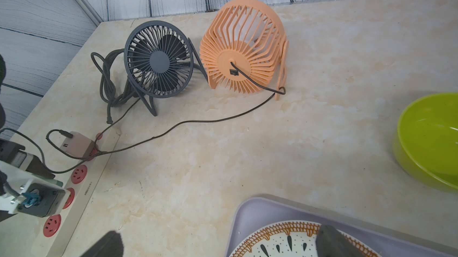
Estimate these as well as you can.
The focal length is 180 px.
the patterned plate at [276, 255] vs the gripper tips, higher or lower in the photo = lower
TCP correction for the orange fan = right 5.1 centimeters; up 8.3 centimeters
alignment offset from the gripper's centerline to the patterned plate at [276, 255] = right 7.6 centimeters; down 13.3 centimeters
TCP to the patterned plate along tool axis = 7.1 centimeters
